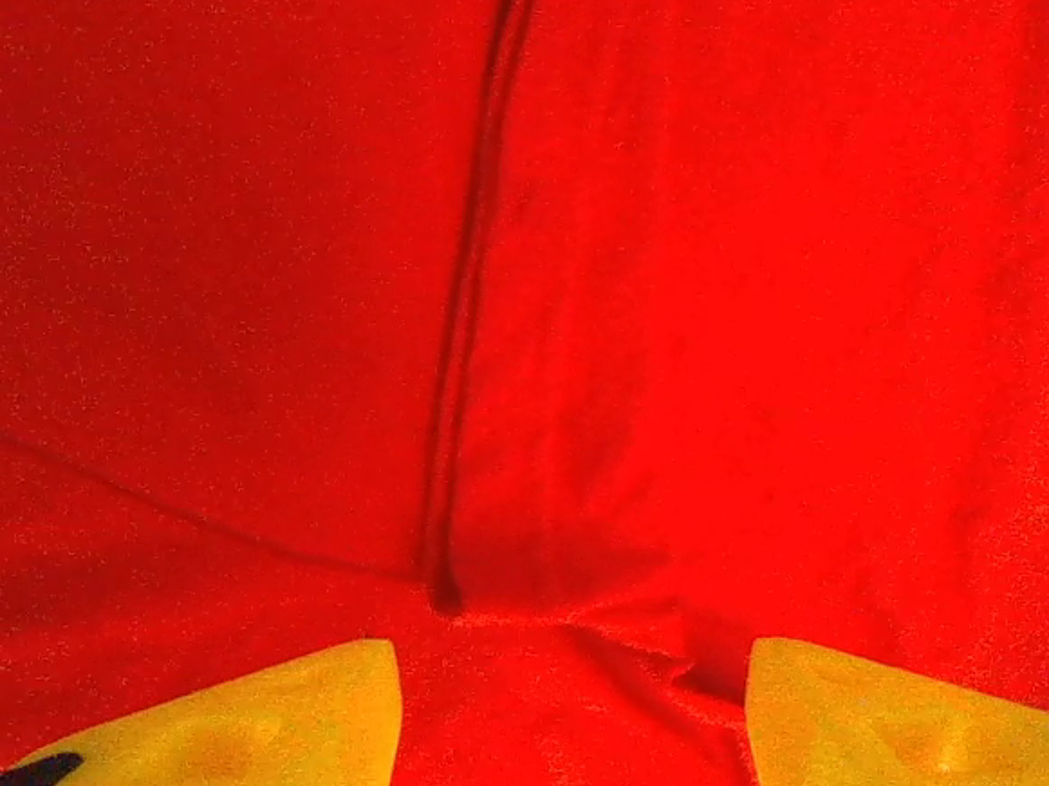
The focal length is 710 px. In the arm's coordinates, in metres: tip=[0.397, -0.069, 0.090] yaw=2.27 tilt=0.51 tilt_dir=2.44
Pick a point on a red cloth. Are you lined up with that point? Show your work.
Red cloth: pixel (777, 257)
Spot straight below the gripper: (418, 481)
Gap right in the picture ≈ 0.091 m
Gap up in the picture ≈ 0.038 m
Picture right, in the arm's axes = (cos(yaw), sin(yaw)) = (cos(2.27), sin(2.27)) = (-0.644, 0.765)
Picture up, in the arm's axes = (-sin(yaw), cos(yaw)) = (-0.765, -0.644)
Move = gap right * picture right + gap up * picture up = 0.091 * (-0.644, 0.765) + 0.038 * (-0.765, -0.644) = (-0.088, 0.045) m
Target = tip + move = (0.397, -0.069) + (-0.088, 0.045) = (0.309, -0.024) m
Distance to move = sqrt((-0.088)^2 + 0.045^2) = 0.099 m
Lined up (within 0.02 m)? 0.099 >= 0.02, so no
